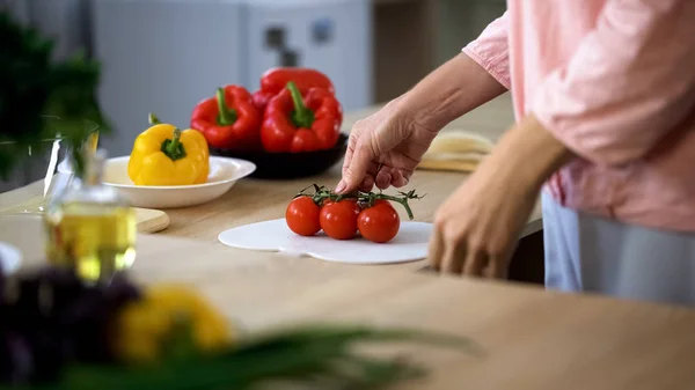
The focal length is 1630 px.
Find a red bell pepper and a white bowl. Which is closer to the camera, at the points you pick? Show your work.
Red bell pepper: pixel (301, 120), depth ≈ 215.2 cm
White bowl: pixel (177, 192), depth ≈ 192.6 cm
Comparison: 192.6 < 215.2
Answer: white bowl
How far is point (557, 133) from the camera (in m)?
1.510
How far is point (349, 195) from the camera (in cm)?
182.5
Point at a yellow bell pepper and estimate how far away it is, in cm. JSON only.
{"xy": [163, 324], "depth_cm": 119.5}
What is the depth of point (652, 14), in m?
1.470
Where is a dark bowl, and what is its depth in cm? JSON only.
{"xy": [289, 161], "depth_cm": 211.1}
